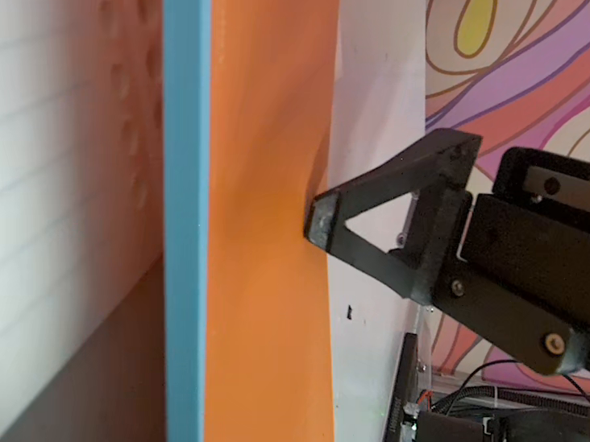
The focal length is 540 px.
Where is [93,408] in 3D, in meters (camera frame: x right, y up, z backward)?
(-0.034, -0.030, -0.087)

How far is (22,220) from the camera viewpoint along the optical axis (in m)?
0.07

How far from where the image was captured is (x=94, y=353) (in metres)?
0.09

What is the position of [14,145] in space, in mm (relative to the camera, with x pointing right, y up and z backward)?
(-35, 9, -61)

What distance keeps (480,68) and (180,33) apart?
2.001 ft

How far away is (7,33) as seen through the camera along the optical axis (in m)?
0.06

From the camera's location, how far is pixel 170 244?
0.07 meters

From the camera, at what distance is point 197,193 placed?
6.4cm

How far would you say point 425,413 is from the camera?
463 mm

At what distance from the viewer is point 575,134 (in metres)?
0.63

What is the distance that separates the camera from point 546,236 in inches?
8.73

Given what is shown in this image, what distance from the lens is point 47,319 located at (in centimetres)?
7.3

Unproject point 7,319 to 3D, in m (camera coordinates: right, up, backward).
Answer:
(-0.038, -0.012, -0.065)
